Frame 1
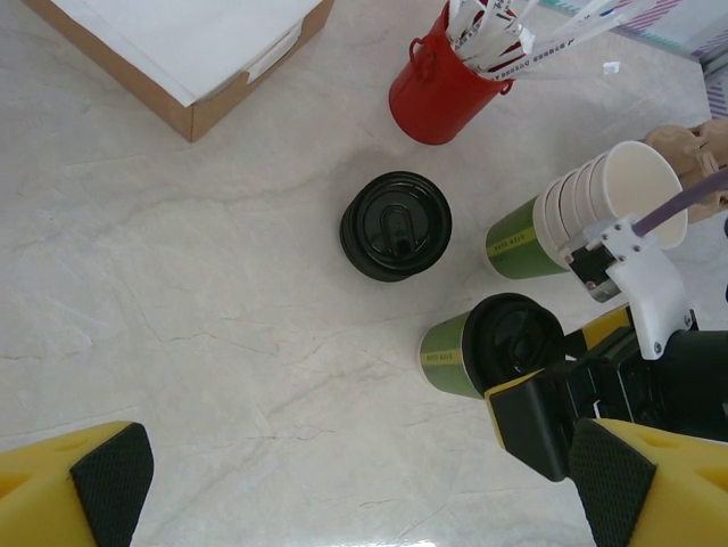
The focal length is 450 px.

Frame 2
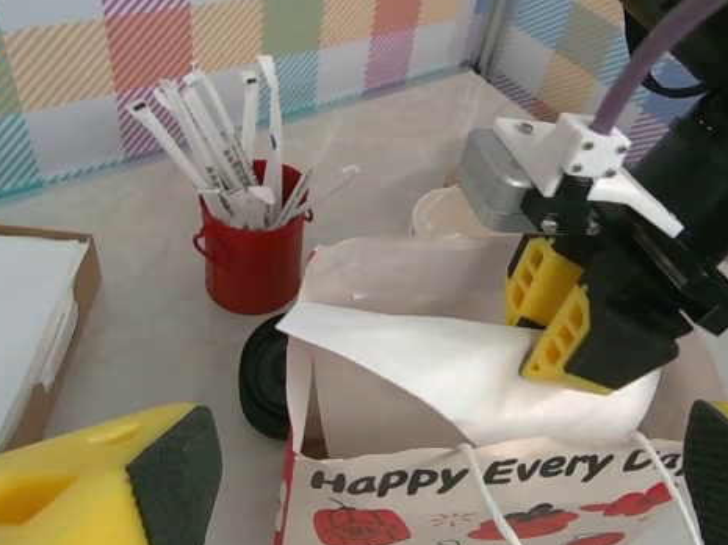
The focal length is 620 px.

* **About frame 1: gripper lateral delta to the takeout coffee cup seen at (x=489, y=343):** 9.5 centimeters right.
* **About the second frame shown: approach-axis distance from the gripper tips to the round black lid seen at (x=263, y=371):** 31.4 centimeters.
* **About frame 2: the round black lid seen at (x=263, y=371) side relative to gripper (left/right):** Left.
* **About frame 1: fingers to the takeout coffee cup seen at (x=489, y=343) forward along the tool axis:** 19.9 centimeters.
